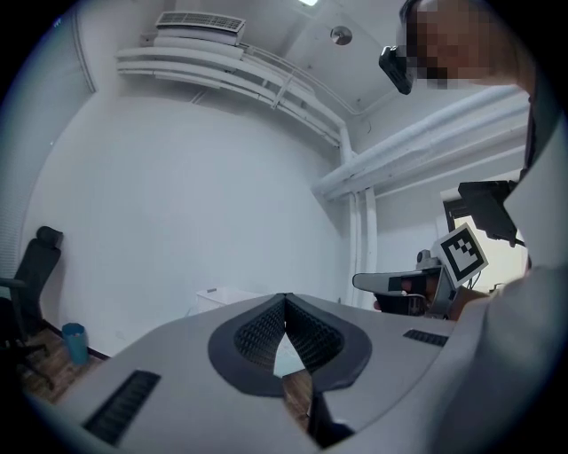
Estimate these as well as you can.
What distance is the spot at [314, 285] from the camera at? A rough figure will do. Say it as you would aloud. One hundred thirty-two centimetres
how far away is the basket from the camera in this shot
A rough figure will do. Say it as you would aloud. Seventy-two centimetres
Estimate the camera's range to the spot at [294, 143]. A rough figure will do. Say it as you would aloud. One hundred fifty-three centimetres
